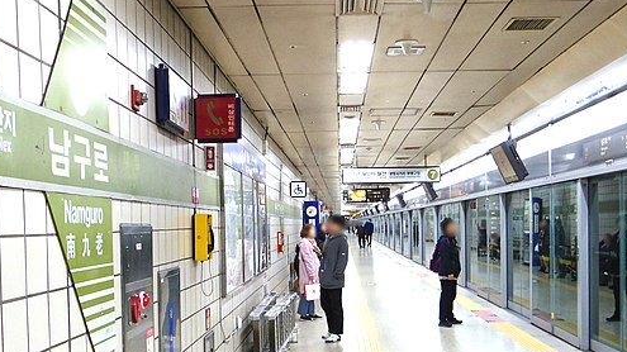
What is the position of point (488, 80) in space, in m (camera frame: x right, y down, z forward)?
(1.87, -1.02, 6.48)

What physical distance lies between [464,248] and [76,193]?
1215 centimetres

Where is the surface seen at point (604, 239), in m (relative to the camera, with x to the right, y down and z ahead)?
(3.13, 0.69, 6.33)

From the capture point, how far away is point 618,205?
19.8 feet

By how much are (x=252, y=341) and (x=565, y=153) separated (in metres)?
4.17

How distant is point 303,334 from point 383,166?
28.2 ft

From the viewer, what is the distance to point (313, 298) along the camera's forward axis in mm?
8330

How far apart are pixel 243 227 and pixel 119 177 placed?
3.42 m

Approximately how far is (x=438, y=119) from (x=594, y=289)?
3.44m

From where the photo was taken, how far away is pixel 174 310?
357 centimetres

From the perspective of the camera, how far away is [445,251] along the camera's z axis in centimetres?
817

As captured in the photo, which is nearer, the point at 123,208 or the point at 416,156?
the point at 123,208

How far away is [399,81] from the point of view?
644 centimetres

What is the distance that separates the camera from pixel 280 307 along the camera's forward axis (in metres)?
6.62

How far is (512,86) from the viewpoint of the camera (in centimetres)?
683

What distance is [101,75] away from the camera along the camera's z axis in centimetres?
270

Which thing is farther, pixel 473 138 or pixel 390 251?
pixel 390 251

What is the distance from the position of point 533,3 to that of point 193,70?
247 cm

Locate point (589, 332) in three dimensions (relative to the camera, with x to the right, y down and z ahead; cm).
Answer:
(309, 175, 653)

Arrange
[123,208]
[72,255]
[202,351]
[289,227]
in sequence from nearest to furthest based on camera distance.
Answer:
[72,255], [123,208], [202,351], [289,227]

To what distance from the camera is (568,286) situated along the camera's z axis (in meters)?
7.19

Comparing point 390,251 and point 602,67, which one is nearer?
point 602,67

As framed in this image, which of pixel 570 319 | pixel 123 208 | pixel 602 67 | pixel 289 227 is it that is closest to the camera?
pixel 123 208
